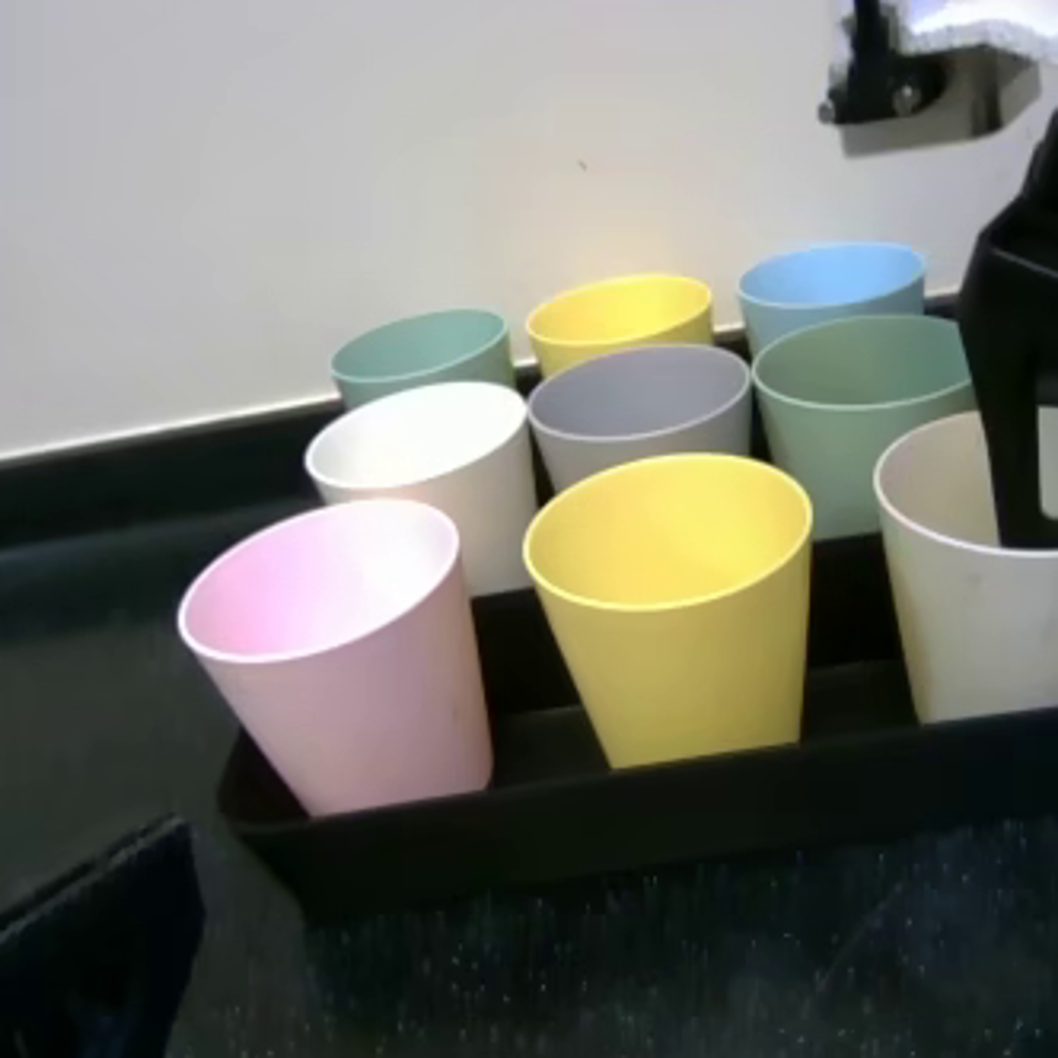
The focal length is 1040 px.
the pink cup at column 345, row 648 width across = 6.9cm.
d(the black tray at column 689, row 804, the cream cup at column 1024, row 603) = 10.0cm.
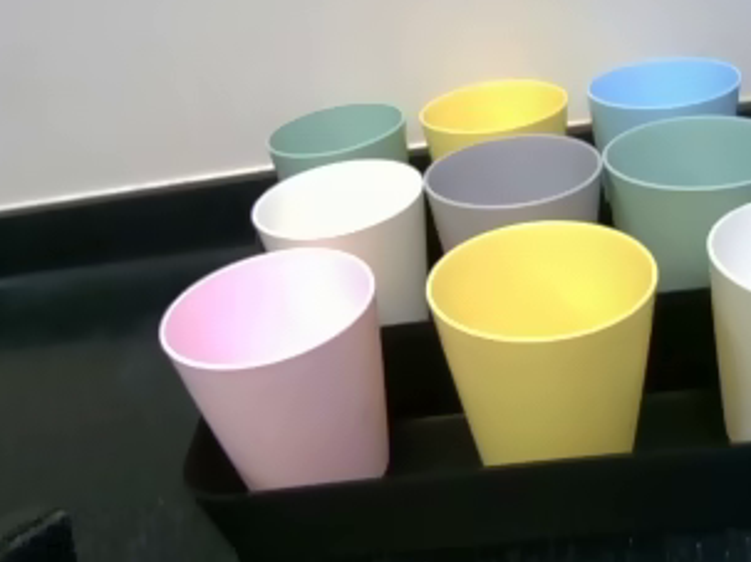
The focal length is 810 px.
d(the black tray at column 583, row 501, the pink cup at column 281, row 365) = 11.2cm.
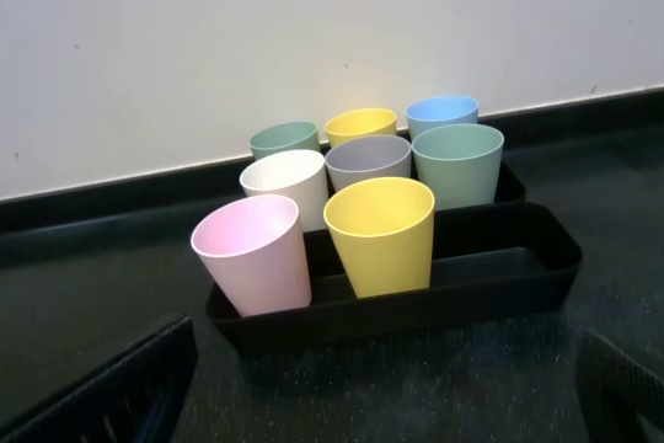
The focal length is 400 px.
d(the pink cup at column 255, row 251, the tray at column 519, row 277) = 17.4cm.
